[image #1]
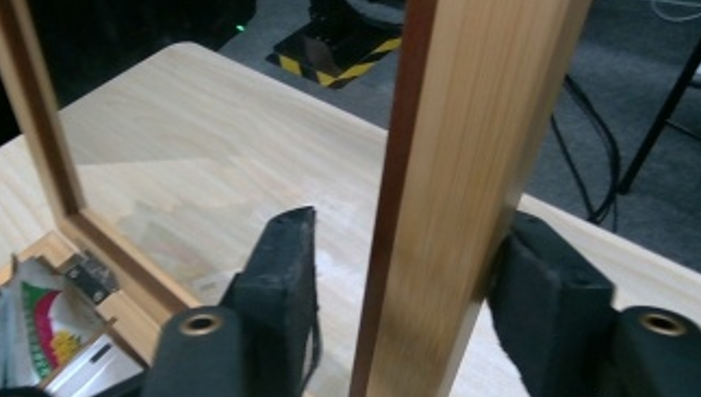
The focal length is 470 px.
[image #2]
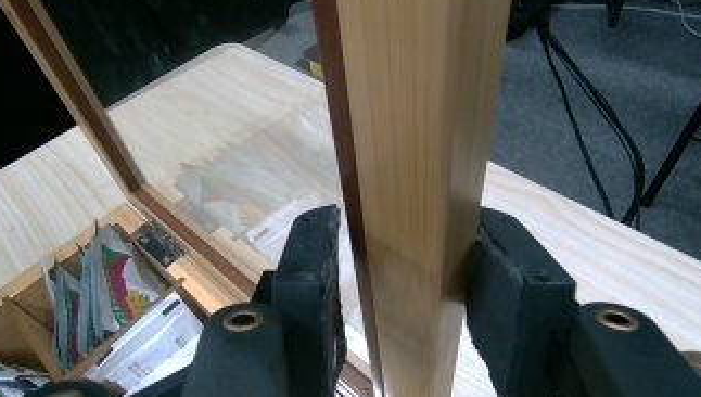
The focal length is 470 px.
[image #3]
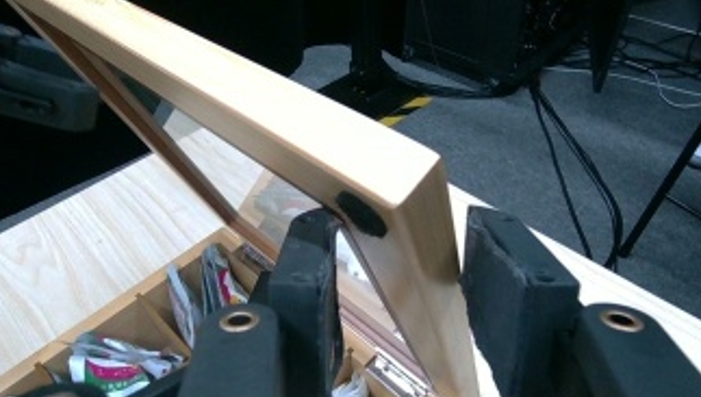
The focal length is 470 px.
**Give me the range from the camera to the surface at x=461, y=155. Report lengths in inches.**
59.5 inches.

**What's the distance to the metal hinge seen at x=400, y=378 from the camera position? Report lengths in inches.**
Depth: 10.7 inches.

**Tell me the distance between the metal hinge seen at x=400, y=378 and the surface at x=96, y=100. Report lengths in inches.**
Roughly 8.7 inches in a straight line.

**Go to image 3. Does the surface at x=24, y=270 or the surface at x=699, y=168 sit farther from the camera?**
The surface at x=699, y=168, I'd say.

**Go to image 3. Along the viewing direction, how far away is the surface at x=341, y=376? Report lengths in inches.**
It's roughly 11.4 inches from the lens.

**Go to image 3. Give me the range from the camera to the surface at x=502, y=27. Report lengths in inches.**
Maybe 62.0 inches.

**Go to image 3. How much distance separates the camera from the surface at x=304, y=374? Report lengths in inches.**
Maybe 3.0 inches.

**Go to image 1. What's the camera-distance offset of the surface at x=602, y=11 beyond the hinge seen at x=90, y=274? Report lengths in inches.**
Depth difference is 52.3 inches.

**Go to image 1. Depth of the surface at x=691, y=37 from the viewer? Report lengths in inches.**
Roughly 55.6 inches from the viewpoint.

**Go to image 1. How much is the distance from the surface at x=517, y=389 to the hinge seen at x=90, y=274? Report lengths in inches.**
9.0 inches or so.

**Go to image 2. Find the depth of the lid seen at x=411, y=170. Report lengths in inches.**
Somewhere near 2.9 inches.

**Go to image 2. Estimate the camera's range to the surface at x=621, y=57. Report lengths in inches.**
About 57.6 inches.

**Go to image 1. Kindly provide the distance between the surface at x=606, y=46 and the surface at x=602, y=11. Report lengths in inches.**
It comes to 8.0 inches.

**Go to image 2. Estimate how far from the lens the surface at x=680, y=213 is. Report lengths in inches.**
The surface at x=680, y=213 sits about 41.8 inches away.

